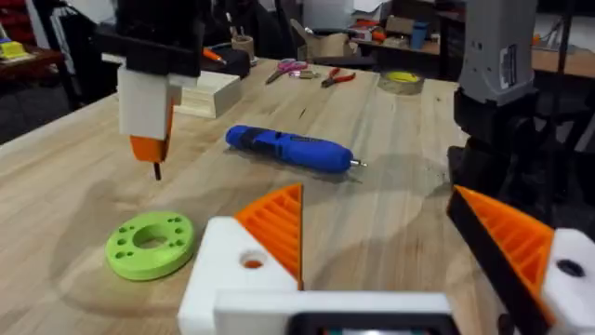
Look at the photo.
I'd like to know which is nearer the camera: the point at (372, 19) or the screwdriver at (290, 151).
the screwdriver at (290, 151)
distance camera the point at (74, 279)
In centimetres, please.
33.6 cm
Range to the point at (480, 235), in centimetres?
17.6 cm
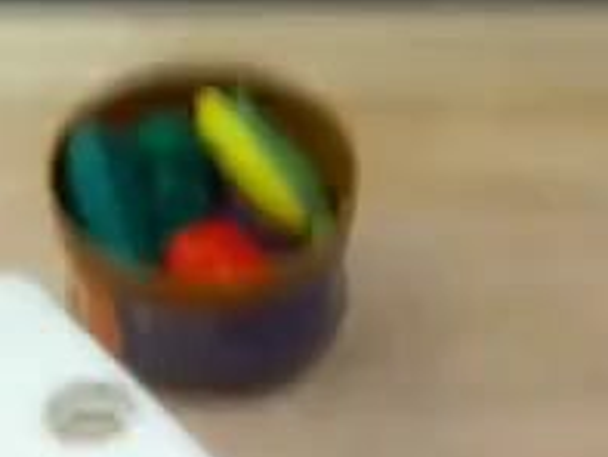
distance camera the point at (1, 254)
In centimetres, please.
57.8 cm
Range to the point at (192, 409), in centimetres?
52.0 cm
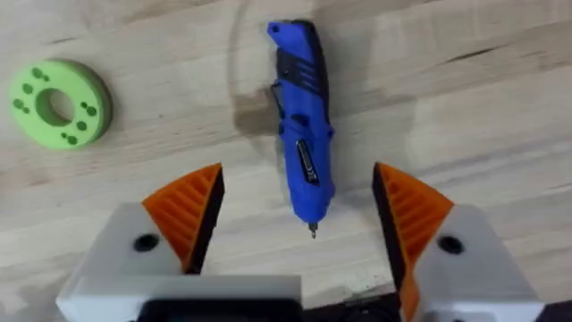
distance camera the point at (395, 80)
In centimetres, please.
33.7 cm
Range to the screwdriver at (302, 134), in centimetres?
31.0 cm
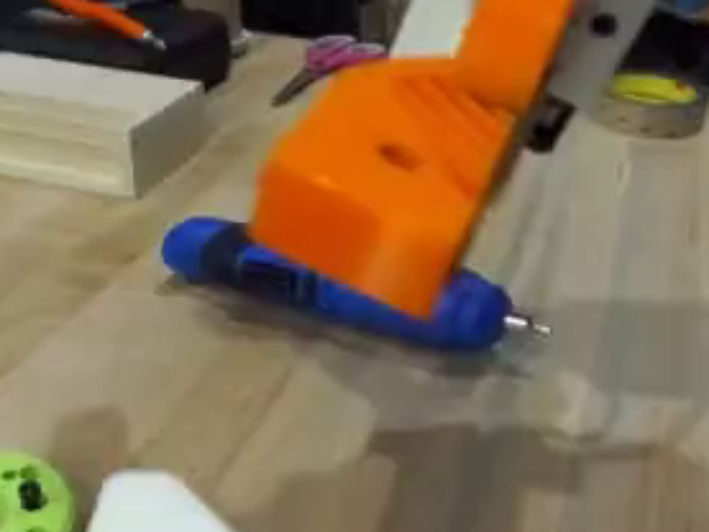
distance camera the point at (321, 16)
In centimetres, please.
158.9 cm
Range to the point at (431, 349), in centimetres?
50.9 cm
